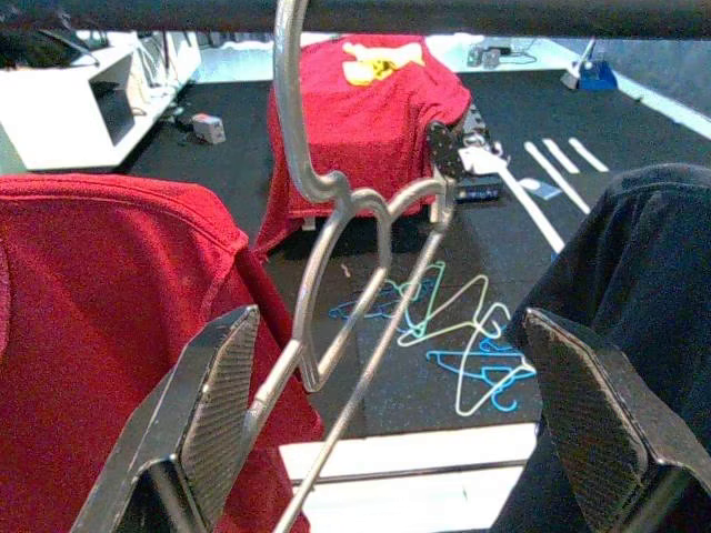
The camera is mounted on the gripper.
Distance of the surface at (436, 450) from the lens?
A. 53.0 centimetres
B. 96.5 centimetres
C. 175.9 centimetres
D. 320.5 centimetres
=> B
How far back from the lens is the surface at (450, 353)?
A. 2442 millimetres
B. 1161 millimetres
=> B
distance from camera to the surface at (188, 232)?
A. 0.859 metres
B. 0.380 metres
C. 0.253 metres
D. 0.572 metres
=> C
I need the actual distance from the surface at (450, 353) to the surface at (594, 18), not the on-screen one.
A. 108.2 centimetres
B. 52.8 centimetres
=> A
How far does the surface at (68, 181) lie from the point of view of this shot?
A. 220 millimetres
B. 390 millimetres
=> A
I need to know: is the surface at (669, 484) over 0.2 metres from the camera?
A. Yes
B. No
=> B
